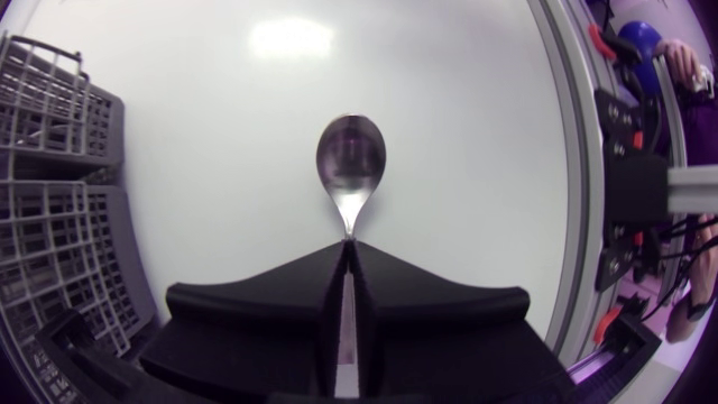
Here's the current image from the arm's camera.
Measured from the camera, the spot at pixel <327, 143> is 10.1 cm away.
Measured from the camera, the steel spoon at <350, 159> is 10.2 cm away.
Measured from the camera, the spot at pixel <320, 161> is 10.5 cm away.
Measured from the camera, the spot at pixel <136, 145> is 11.9 cm away.
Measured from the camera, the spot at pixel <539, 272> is 14.7 cm away.
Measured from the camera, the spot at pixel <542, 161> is 14.7 cm away.
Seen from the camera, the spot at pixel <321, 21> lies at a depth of 13.3 cm.
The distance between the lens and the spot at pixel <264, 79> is 12.9 cm.
